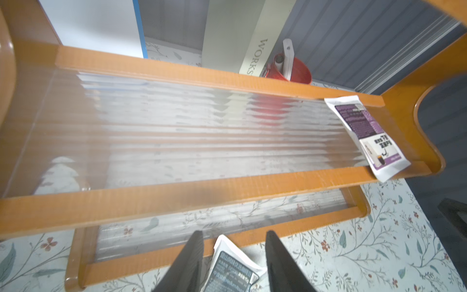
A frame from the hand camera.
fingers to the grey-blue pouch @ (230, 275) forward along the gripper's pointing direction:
6 centimeters.
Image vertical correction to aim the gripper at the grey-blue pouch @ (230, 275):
Down.
